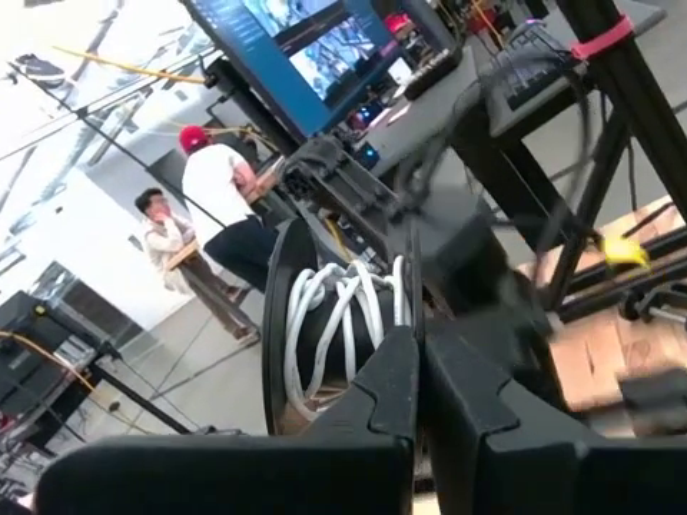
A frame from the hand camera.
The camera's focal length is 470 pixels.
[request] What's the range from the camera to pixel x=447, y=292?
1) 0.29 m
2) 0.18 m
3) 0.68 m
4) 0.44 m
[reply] 1
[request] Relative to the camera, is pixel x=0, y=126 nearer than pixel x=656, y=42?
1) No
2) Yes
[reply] 1
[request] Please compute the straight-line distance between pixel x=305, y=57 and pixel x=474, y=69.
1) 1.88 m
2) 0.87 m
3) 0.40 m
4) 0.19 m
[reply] 3
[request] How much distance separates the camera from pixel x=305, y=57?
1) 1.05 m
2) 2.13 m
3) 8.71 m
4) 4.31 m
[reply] 1
